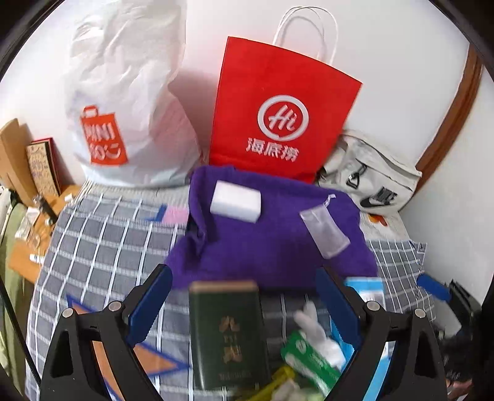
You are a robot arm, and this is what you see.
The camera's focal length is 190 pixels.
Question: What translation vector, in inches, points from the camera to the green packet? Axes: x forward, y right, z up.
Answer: 6.6, 3.3, -7.3

